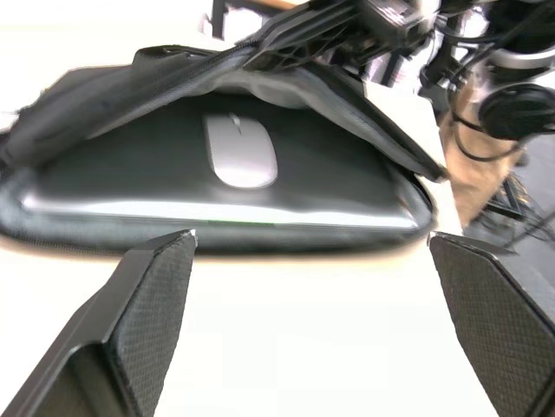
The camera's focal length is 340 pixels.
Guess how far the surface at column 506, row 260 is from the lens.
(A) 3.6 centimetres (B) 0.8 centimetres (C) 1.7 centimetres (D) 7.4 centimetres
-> (D) 7.4 centimetres
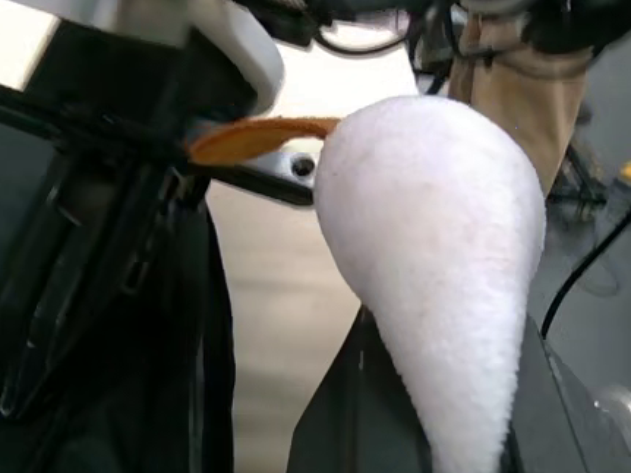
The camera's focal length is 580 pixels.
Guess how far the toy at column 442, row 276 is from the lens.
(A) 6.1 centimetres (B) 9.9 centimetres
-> (A) 6.1 centimetres
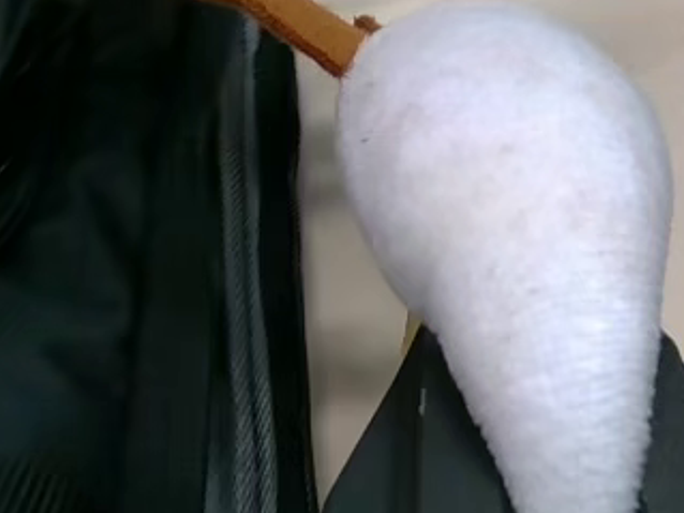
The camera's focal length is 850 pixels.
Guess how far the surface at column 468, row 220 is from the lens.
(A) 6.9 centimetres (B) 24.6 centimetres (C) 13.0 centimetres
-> (A) 6.9 centimetres
